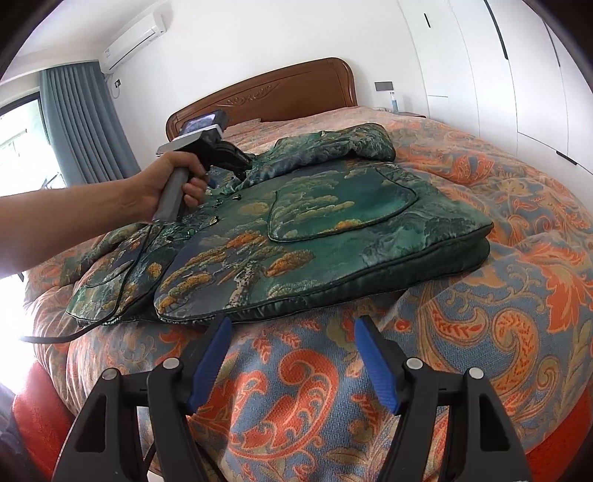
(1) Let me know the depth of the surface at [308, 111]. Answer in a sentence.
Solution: The depth is 172.3 cm.
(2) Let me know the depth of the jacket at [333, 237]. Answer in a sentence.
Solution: The depth is 16.6 cm.
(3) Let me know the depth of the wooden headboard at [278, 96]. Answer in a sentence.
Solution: The depth is 165.4 cm.
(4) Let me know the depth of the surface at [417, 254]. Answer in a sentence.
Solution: The depth is 12.2 cm.
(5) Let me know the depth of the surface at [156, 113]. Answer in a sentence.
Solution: The depth is 176.3 cm.
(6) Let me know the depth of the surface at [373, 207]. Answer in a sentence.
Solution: The depth is 18.3 cm.
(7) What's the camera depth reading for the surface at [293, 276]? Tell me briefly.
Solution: Roughly 14.9 cm from the viewpoint.
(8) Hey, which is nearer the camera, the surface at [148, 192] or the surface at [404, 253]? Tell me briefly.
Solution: Should be the surface at [404, 253].
